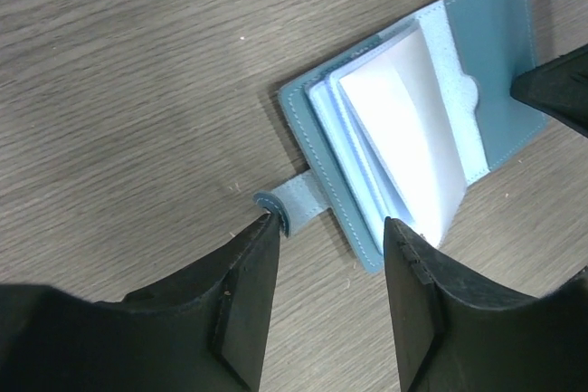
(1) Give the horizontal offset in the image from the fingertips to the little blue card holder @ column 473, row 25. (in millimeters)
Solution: 76 mm to the right, roughly.
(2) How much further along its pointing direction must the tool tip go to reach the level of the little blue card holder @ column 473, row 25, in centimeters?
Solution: Approx. 11.1 cm.
